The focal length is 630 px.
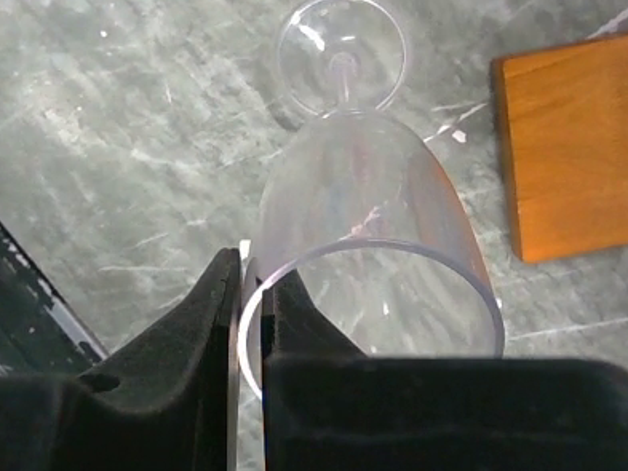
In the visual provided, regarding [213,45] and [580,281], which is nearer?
[213,45]

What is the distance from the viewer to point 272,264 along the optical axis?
130 millimetres

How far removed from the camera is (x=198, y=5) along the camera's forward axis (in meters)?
0.33

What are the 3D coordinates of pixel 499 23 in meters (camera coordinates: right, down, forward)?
(0.103, -0.118, 0.345)

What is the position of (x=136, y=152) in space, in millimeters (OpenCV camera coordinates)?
(-102, -48, 355)

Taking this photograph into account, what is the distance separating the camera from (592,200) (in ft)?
1.20

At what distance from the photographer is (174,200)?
36.7 cm

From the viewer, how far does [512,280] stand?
0.40 meters

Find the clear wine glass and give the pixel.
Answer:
(360,211)

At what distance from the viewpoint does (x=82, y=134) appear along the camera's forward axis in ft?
1.15

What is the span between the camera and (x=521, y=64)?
0.34 metres

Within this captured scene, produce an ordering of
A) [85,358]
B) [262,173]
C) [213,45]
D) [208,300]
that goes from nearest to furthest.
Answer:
[208,300] → [213,45] → [262,173] → [85,358]

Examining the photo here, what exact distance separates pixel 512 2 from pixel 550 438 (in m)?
0.35

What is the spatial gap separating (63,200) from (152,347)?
30.5cm

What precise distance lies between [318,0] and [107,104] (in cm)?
13.1

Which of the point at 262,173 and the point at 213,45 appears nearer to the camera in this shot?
the point at 213,45

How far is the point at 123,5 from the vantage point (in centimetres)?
32.6

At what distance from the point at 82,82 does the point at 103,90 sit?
0.01 metres
